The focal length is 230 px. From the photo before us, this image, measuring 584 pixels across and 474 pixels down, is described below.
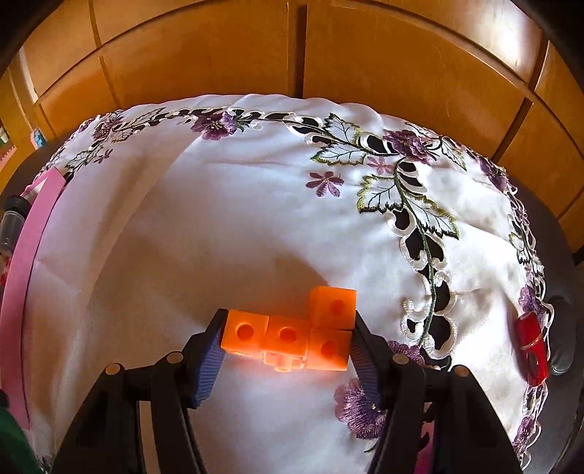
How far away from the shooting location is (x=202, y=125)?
19.8 cm

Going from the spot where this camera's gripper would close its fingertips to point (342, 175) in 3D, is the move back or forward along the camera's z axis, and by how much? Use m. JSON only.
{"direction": "forward", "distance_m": 0.037}

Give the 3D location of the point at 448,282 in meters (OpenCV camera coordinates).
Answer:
(0.113, 0.019, 0.127)

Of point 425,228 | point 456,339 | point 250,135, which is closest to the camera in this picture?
point 456,339

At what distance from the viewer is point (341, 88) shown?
0.255 m

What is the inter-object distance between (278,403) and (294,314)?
49 millimetres

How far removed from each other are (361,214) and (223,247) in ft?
0.313

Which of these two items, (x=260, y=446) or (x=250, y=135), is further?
(x=250, y=135)

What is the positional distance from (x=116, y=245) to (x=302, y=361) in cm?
14.6

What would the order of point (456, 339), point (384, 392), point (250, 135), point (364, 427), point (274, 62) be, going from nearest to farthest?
point (384, 392) → point (364, 427) → point (456, 339) → point (250, 135) → point (274, 62)

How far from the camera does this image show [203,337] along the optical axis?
89mm

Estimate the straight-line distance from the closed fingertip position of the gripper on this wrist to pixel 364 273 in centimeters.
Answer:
5.2

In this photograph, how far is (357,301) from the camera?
122 mm

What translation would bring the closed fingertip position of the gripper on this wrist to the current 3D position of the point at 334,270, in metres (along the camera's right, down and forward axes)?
(0.027, -0.027, 0.001)

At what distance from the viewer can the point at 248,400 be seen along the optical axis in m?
0.095

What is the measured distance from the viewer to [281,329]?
0.321 ft

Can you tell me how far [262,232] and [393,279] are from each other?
8.8cm

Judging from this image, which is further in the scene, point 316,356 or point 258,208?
point 258,208

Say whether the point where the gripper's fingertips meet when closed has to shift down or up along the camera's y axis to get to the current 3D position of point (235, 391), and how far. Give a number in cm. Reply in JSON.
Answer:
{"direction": "down", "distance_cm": 3.3}

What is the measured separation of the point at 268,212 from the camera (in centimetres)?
14.8

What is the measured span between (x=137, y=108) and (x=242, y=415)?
1.440 ft

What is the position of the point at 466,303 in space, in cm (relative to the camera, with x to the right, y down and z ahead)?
(12.6, 3.5, 11.8)

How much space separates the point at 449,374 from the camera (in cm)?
6.3

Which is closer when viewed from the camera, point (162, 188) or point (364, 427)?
point (364, 427)

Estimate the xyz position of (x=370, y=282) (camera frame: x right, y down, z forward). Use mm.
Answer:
(50, 17, 128)

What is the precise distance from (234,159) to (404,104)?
274 millimetres

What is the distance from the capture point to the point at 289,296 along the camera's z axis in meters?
0.123
